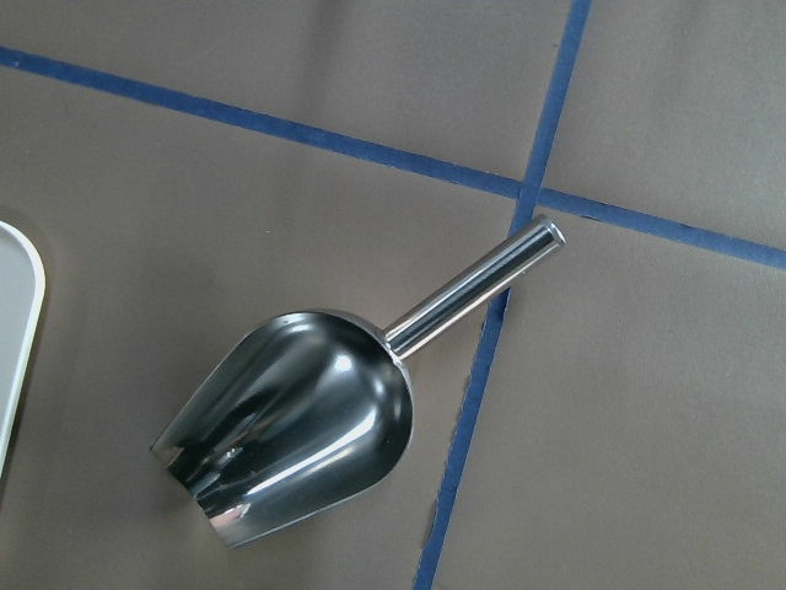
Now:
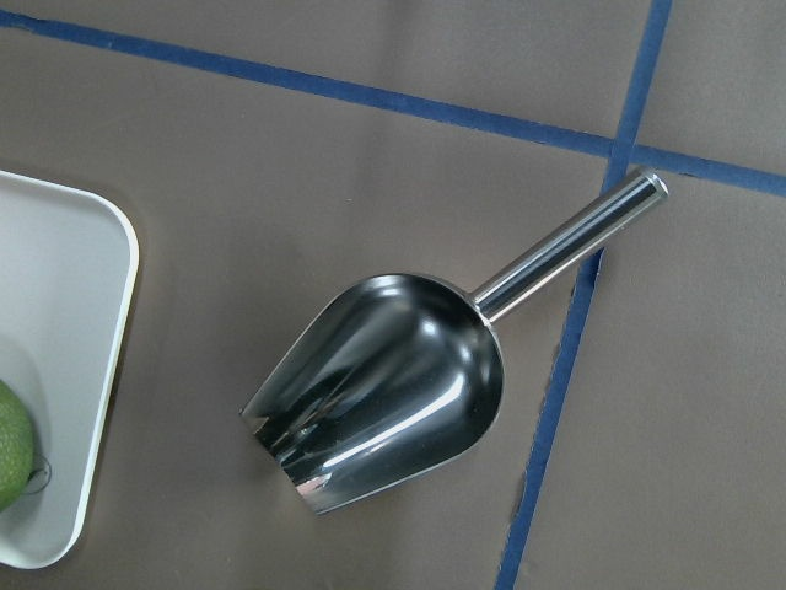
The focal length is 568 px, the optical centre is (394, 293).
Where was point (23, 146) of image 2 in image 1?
out of view
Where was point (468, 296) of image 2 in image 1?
[380, 334]
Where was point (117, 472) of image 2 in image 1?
[19, 508]
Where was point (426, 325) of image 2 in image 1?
[342, 358]
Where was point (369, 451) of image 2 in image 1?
[283, 483]
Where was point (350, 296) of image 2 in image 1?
[264, 332]
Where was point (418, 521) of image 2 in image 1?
[332, 550]
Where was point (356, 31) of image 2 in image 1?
[276, 65]
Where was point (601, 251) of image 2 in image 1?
[507, 290]
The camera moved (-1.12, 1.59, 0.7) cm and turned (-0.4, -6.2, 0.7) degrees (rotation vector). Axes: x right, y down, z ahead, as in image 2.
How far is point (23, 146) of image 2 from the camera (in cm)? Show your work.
In image 1: out of view, so can't triangulate
Depth by eye ~ 33.0 cm
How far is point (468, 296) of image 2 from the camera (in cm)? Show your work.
In image 1: (380, 334)
Lens distortion: small
Corrected for the turn = (380, 334) rotated by (0.4, 6.2, -0.7) degrees = (442, 330)
Shift in y = 330 - 296 = 34 px
Pixels from centre = 330 - 293 = 37 px
Depth = (focal length * move down - pixels from centre * move ahead) / shift = (568 * 1.59 - 37 * 0.7) / 34 = (903.12 - 25.9) / 34 = 877.22 / 34 = 25.8 cm
